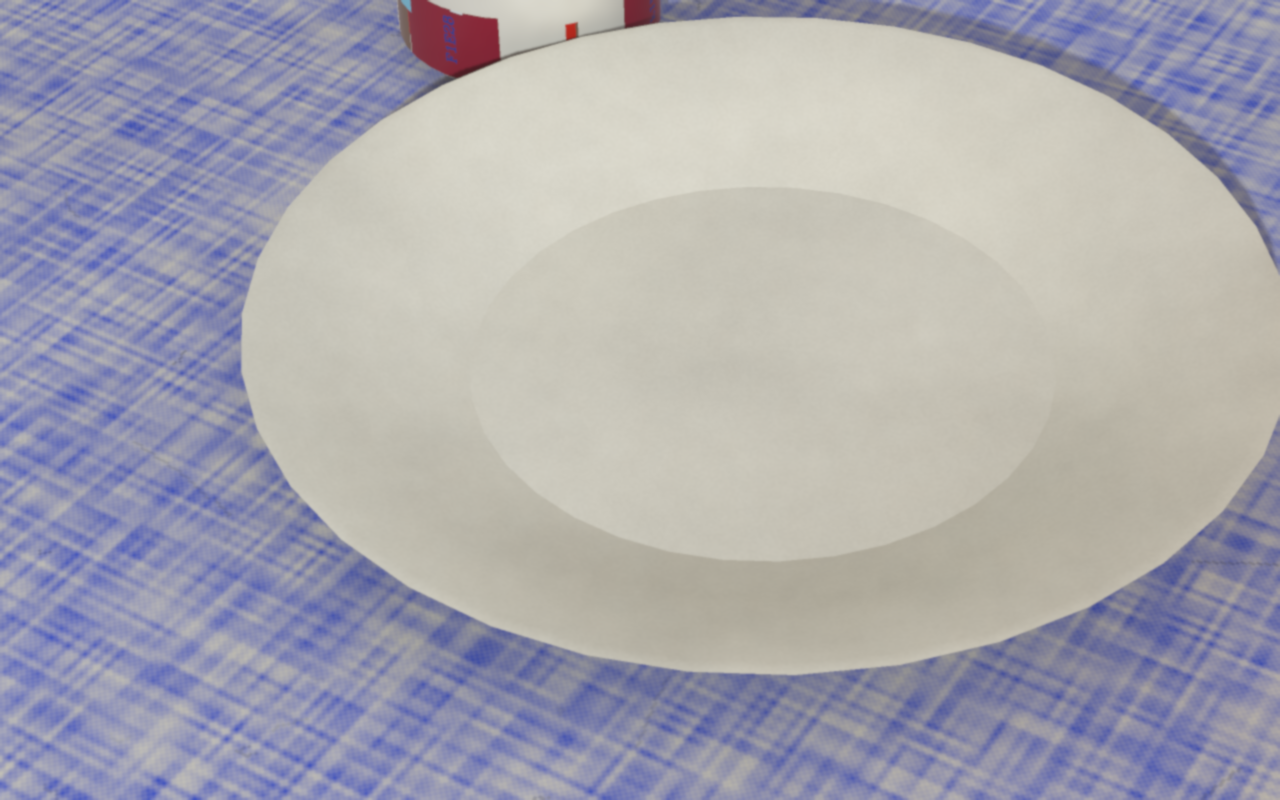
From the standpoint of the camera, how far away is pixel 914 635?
0.490 m

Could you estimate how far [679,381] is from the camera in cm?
57.1

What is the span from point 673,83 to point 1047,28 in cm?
10.7

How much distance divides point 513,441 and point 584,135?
0.102 metres

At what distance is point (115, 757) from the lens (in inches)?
19.60

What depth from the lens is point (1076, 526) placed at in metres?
0.520

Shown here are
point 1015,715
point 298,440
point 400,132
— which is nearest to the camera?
point 1015,715

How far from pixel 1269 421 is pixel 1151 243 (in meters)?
0.070

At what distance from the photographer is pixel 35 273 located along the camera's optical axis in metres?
0.613

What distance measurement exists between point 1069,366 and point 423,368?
0.139m

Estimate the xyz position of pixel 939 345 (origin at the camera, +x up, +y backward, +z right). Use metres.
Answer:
(0.012, -0.578, 0.065)

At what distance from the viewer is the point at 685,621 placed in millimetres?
500

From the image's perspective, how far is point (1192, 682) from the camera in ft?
1.658

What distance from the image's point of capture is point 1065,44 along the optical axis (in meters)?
0.675

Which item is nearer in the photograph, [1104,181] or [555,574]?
[555,574]

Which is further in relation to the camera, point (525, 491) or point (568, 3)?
point (568, 3)

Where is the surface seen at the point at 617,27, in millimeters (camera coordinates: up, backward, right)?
(92, -655, -6)
